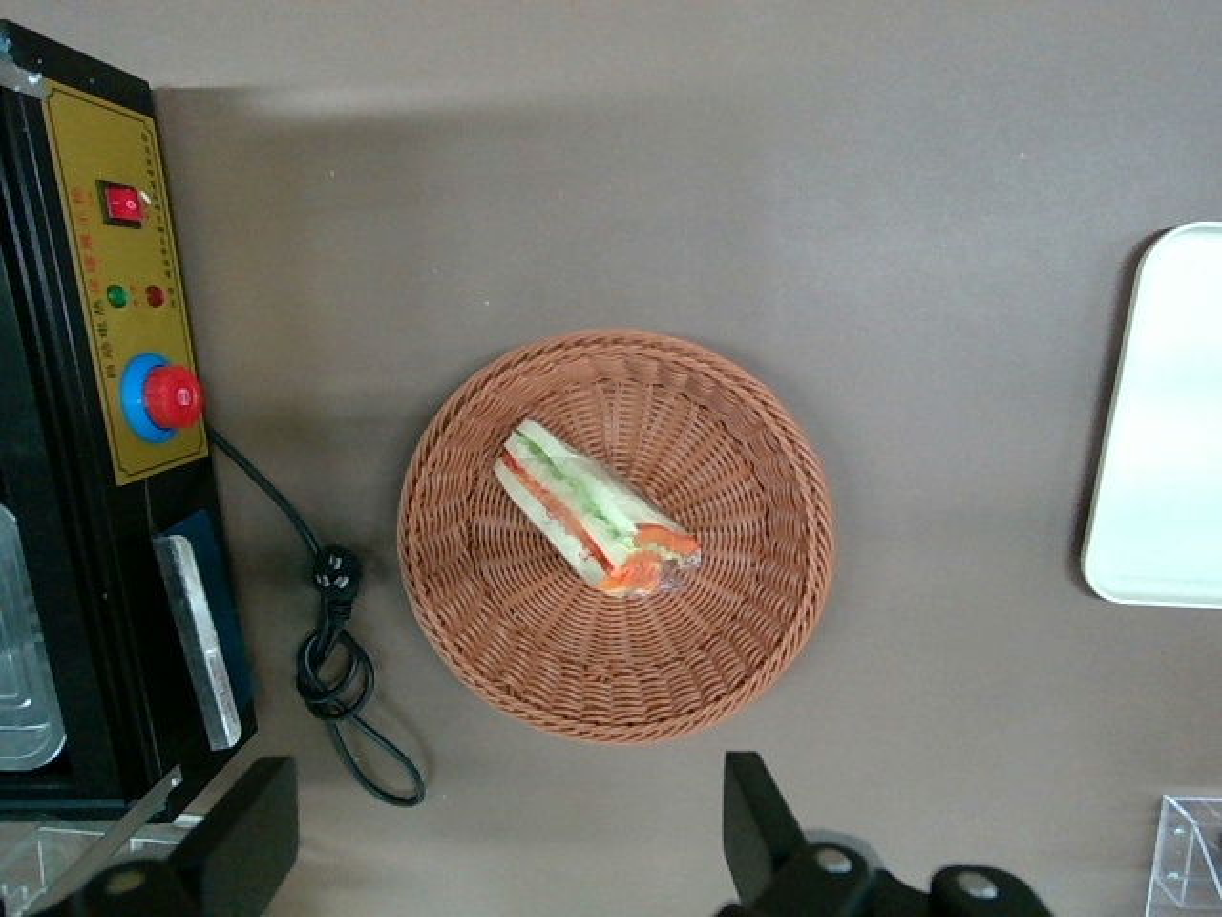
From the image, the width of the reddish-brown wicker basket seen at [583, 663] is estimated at 28.9 cm.
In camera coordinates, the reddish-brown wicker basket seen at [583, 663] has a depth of 55.9 cm.
